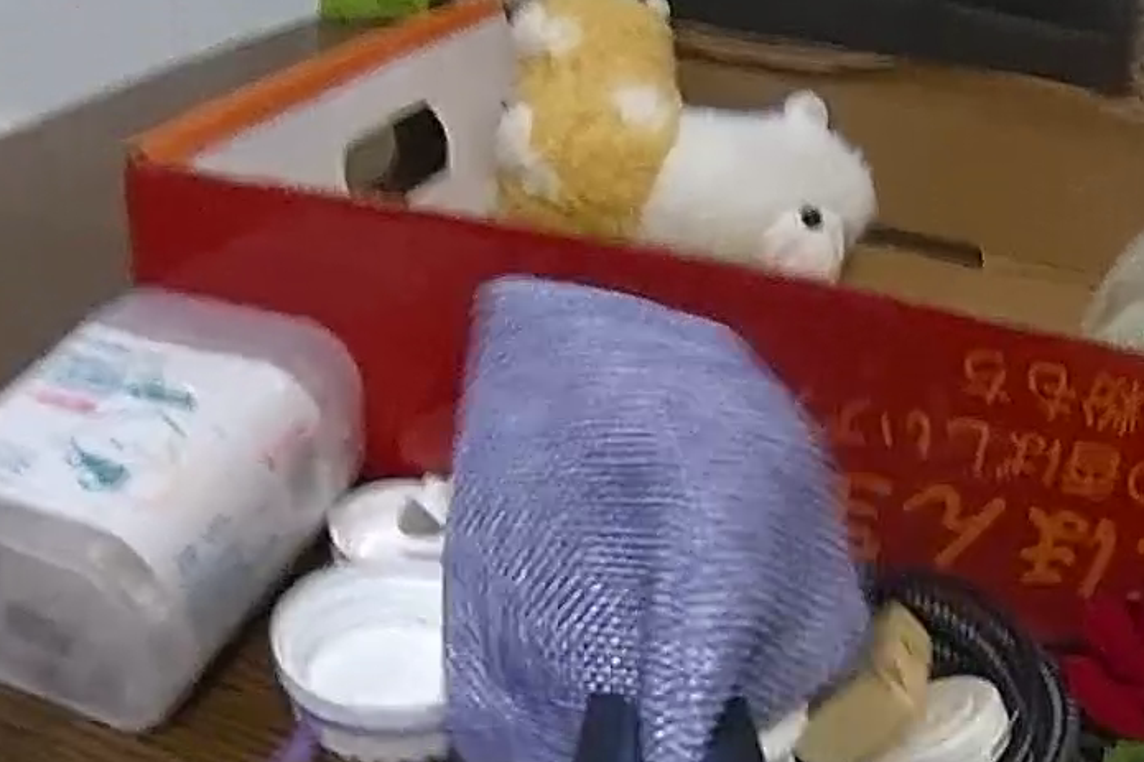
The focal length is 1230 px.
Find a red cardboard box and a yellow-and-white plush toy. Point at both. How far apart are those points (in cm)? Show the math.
Red cardboard box: pixel (1052, 468), depth ≈ 22.4 cm
Yellow-and-white plush toy: pixel (603, 148), depth ≈ 35.8 cm
Offset across the image ≈ 12.9 cm
Depth offset = 35.8 − 22.4 = 13.4 cm
Distance = √(offset across the image² + depth offset²) = √(12.9² + 13.4²) = 18.6 cm
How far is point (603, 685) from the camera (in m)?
0.13
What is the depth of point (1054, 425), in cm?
21.9
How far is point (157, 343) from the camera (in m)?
0.23
